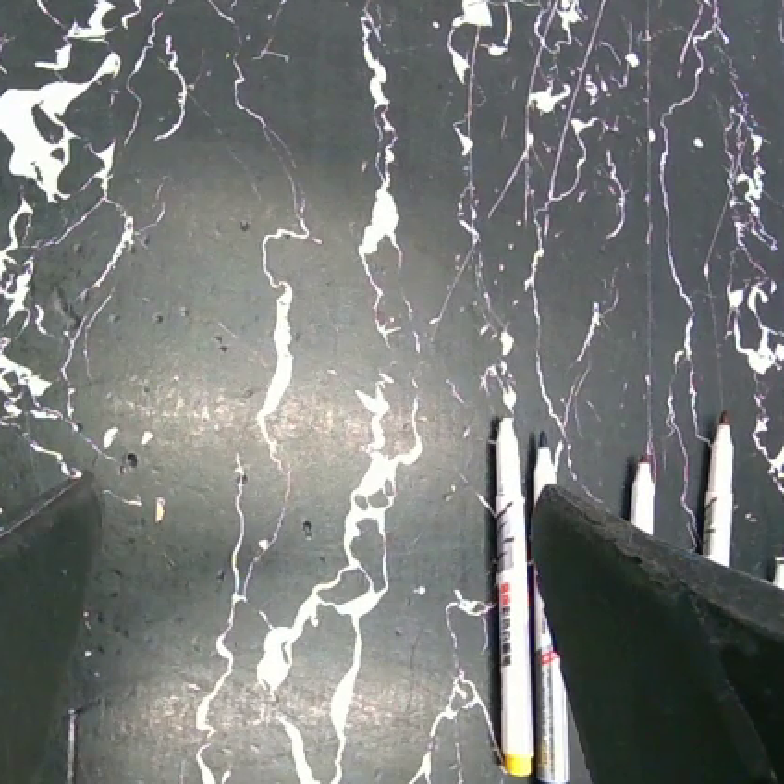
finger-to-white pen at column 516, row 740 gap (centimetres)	16.5
